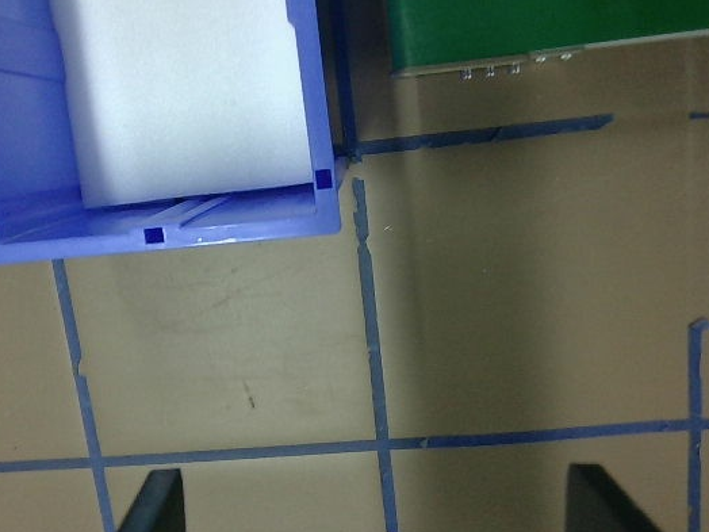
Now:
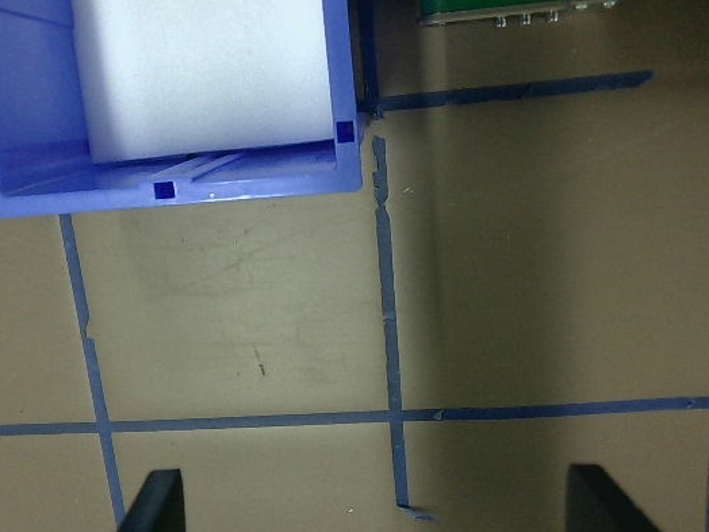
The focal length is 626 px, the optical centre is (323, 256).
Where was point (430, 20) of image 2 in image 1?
[402, 73]
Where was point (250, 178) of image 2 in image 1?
[235, 224]
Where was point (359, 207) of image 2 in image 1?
[340, 246]
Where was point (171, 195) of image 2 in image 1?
[160, 240]
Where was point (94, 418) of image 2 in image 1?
[86, 454]
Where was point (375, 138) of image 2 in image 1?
[355, 180]
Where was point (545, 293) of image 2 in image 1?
[521, 323]
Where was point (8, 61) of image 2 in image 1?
[5, 117]
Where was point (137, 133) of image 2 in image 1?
[127, 179]
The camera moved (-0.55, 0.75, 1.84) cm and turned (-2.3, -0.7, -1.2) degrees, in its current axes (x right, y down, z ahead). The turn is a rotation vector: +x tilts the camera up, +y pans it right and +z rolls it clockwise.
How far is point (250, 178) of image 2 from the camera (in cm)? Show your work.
Same point in image 1: (235, 224)
Lens distortion: small
Without the rotation = (235, 224) rotated by (2.3, 0.7, 1.2) degrees = (243, 197)
Disparity in y = 197 - 178 = 19 px
Pixels from centre = 197 - 256 = -59 px
Depth = (focal length * move down - pixels from centre * move ahead) / disparity = (626 * 0.75 - (-59) * 1.84) / 19 = (469.5 - (-108.56)) / 19 = 578.06 / 19 = 30.4 cm
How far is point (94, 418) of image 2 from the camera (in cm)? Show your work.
Same point in image 1: (86, 454)
Lens distortion: small
Without the rotation = (86, 454) rotated by (2.3, 0.7, 1.2) degrees = (94, 421)
Disparity in y = 421 - 418 = 3 px, too small to triangulate
Depth by eye: about 48.0 cm
